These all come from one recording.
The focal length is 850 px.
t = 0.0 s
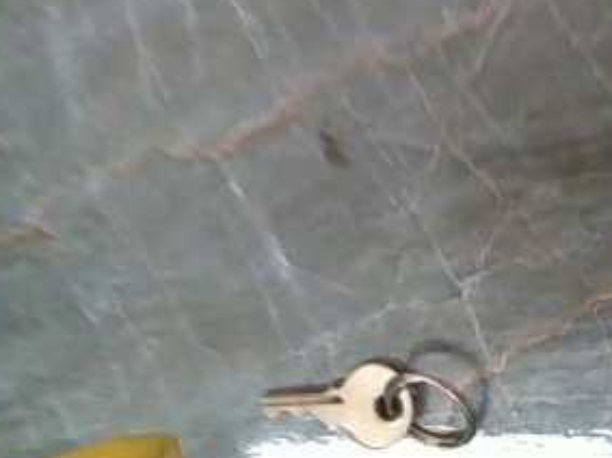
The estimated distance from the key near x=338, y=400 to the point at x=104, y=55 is 7.5 cm.
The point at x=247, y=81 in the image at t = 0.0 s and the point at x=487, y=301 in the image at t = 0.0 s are 5.4 cm apart.
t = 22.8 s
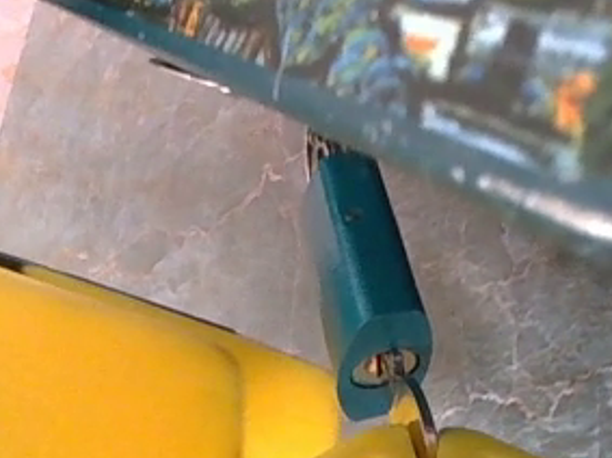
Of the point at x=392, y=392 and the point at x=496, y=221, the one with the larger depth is the point at x=496, y=221.
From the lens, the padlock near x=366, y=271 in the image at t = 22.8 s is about 10.1 cm away.
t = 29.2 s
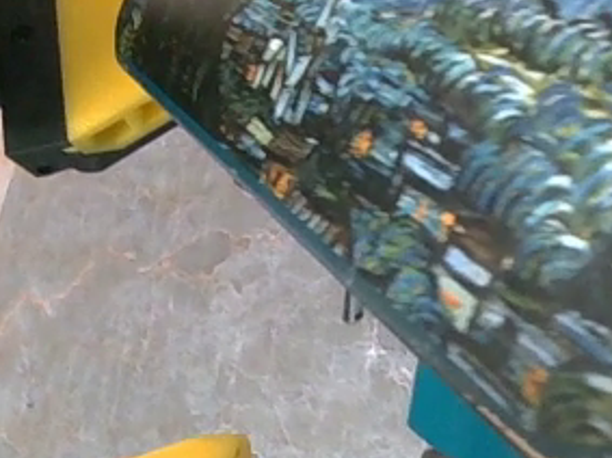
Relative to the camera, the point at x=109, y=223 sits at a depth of 41.7 cm.
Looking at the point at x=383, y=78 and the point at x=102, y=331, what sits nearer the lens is the point at x=383, y=78.
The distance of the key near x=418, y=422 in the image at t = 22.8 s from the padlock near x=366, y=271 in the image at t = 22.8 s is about 1.8 cm.
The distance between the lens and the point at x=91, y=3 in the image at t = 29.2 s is 22.4 cm.
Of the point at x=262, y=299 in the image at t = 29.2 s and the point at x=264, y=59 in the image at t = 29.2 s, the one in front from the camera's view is the point at x=264, y=59 in the image at t = 29.2 s.
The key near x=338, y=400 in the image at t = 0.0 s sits 14.9 cm from the camera.
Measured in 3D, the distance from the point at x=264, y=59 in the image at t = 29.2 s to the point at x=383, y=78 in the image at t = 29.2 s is 3.3 cm.
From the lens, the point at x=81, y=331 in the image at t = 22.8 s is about 8.8 cm away.
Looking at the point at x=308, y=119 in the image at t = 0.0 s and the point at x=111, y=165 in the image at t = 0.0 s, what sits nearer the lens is the point at x=308, y=119 in the image at t = 0.0 s.
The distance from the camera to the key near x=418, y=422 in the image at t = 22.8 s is 9.4 cm.
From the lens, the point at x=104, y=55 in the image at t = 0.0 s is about 15.8 cm away.
